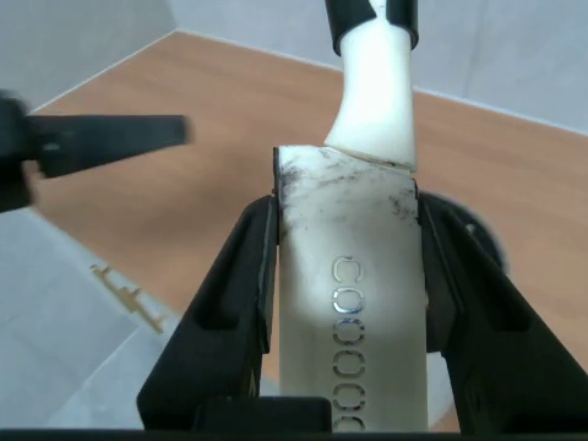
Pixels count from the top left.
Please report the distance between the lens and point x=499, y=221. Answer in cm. 56.0
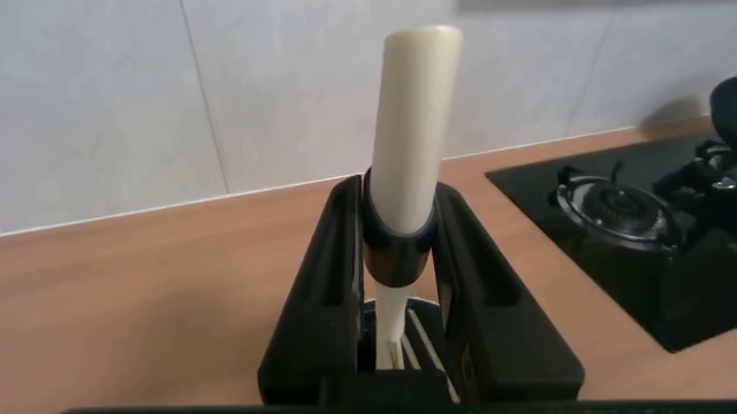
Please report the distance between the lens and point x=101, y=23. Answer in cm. 47.9
